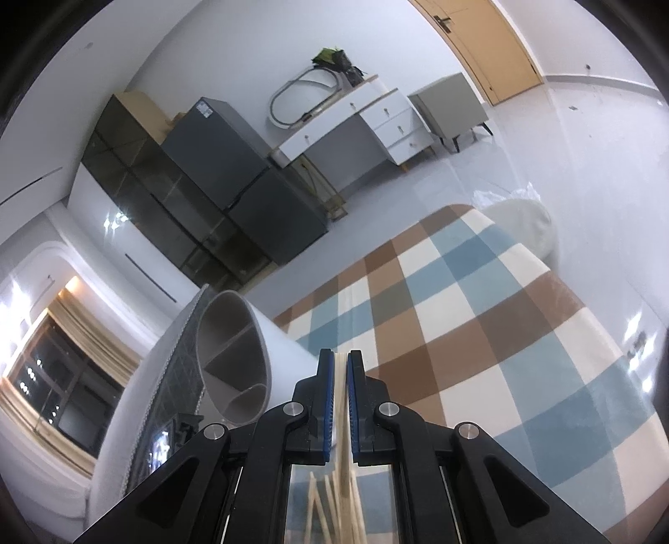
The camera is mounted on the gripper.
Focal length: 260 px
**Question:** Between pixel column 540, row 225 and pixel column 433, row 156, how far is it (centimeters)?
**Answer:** 144.3

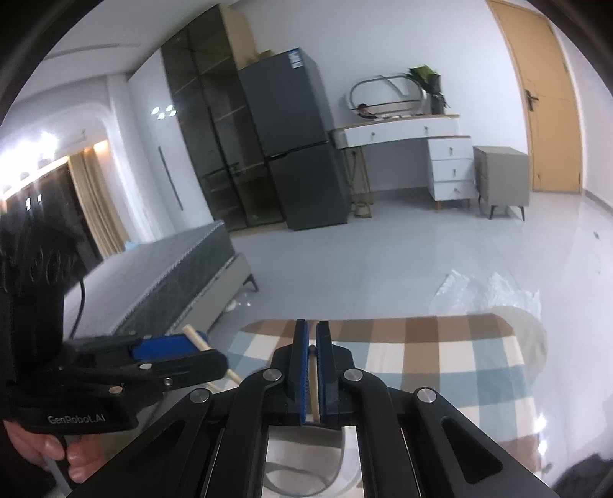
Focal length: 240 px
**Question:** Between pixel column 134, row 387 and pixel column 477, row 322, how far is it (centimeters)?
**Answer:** 47.6

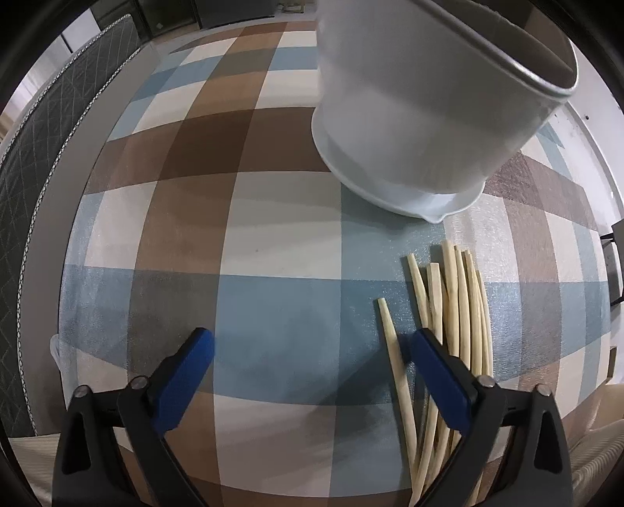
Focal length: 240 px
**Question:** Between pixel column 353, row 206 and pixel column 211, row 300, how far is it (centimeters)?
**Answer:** 9.0

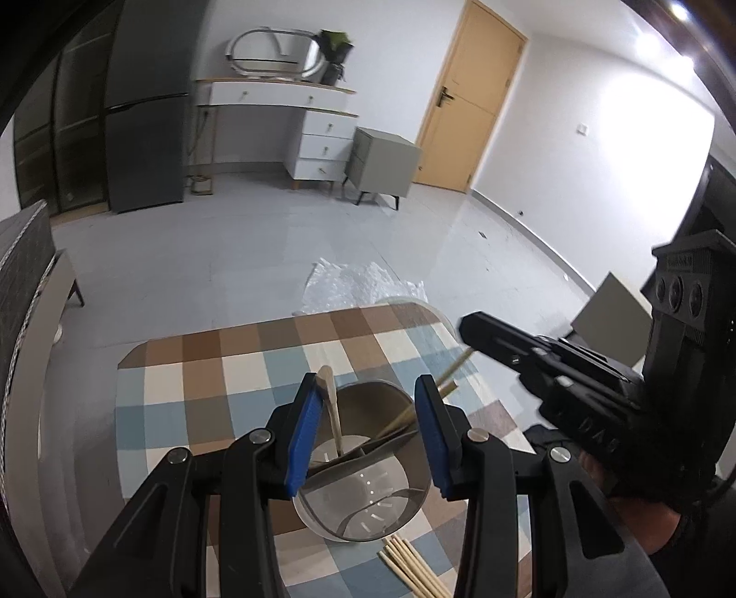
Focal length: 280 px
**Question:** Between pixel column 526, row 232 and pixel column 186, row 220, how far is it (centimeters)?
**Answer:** 279.2

